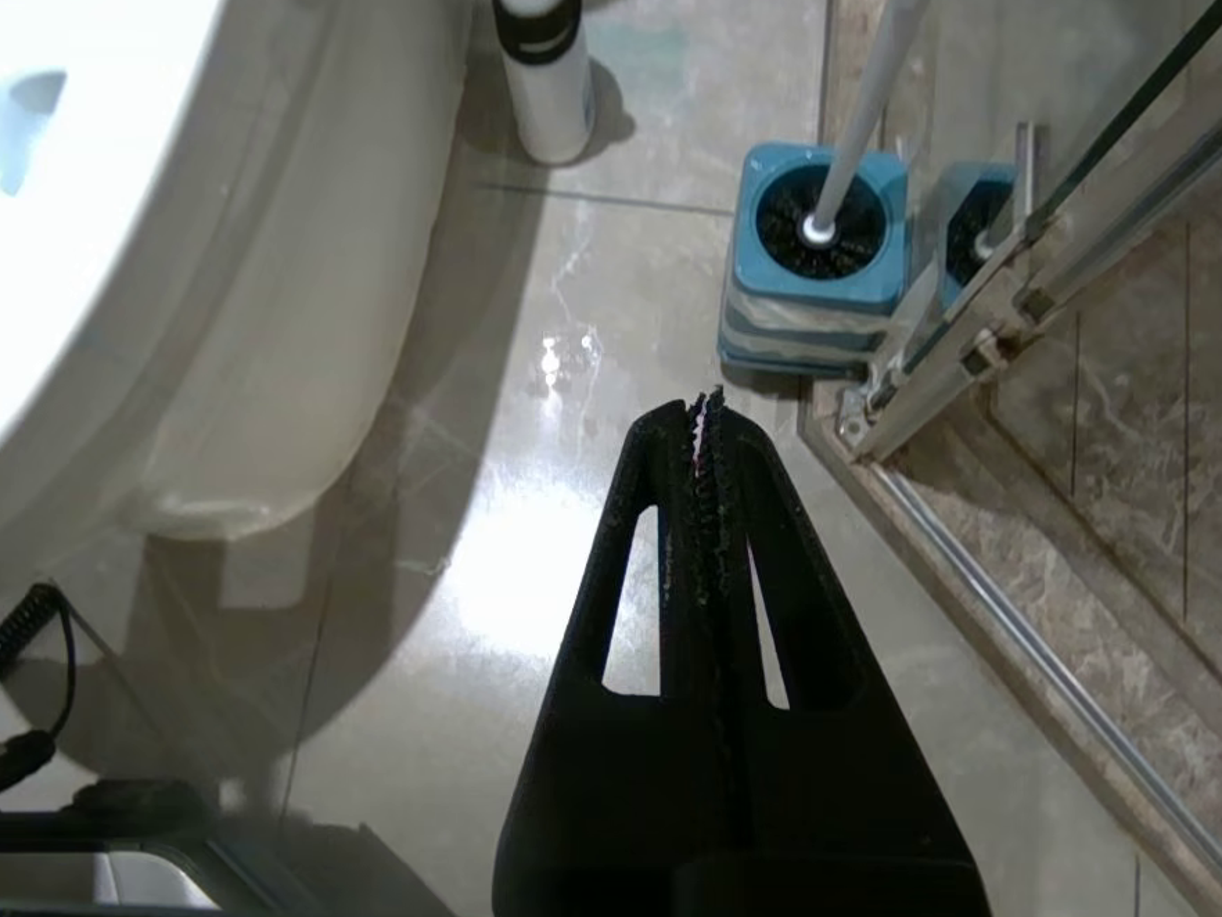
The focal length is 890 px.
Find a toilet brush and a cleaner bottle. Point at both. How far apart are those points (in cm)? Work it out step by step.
Toilet brush: pixel (819, 251), depth ≈ 52.6 cm
Cleaner bottle: pixel (549, 119), depth ≈ 66.5 cm
Difference in the image plane ≈ 21.5 cm
Depth difference = 66.5 - 52.6 = 13.9 cm
Straight-line distance = √(difference in the image plane² + depth difference²) = √(21.5² + 13.9²) = 25.6 cm
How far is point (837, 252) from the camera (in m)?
0.52
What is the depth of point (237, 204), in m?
0.37
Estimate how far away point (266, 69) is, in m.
0.35
